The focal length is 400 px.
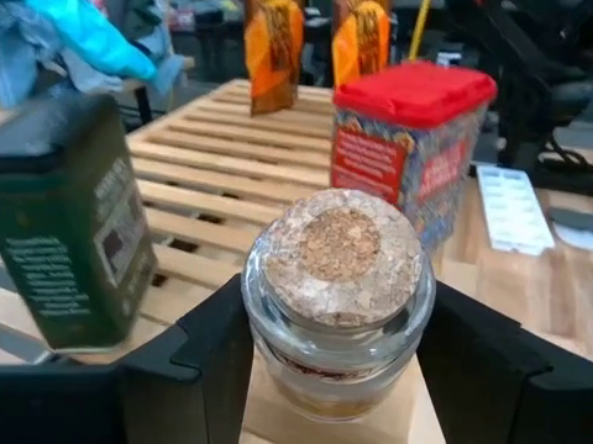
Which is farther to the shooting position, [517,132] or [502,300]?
[517,132]

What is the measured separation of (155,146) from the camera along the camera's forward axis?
1.017ft

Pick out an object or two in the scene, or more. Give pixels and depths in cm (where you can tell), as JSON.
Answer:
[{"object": "dark grey box", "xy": [61, 222], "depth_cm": 11.6}, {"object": "tiny clear jar", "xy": [337, 302]}]

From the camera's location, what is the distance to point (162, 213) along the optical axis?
23.1 cm

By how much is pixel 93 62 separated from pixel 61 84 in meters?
0.115

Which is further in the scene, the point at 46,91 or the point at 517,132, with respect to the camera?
the point at 46,91

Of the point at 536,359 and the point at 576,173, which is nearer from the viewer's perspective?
the point at 536,359

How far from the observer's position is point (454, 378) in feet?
0.256

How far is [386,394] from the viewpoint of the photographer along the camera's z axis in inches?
3.85

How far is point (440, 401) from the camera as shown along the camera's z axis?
84 mm

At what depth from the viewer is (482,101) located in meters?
0.170

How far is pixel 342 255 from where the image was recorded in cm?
8.4

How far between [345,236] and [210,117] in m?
0.306

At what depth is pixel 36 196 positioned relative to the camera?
0.361 feet

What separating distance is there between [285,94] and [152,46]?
3.501ft

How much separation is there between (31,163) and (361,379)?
0.102m

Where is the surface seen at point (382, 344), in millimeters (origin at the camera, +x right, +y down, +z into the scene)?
(18, 26, 84)

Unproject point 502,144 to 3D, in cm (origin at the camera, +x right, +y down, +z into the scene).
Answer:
(31.8, -11.9, 62.6)
